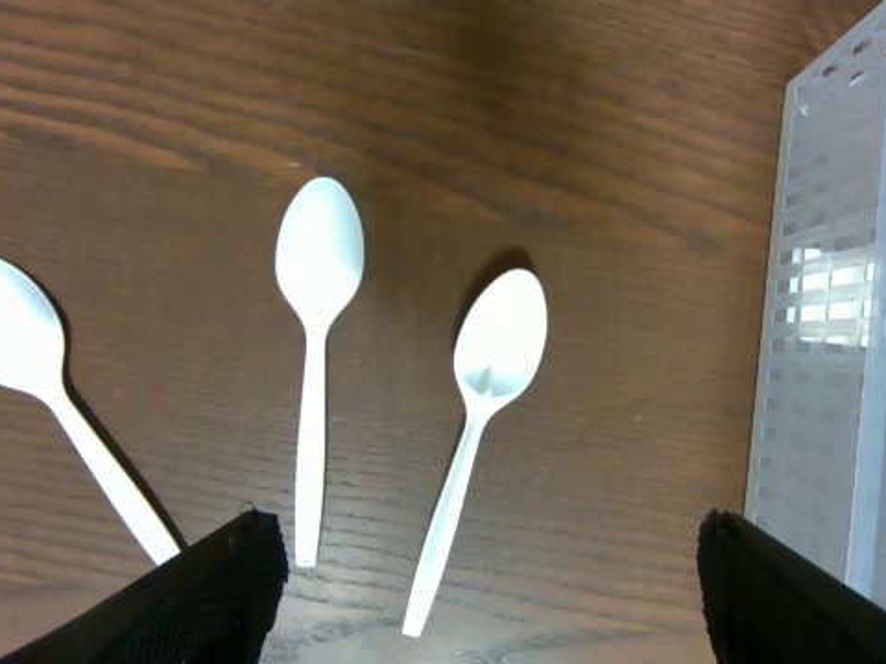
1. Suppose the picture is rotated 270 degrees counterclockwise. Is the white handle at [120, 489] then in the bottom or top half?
top
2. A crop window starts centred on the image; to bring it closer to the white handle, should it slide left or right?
left
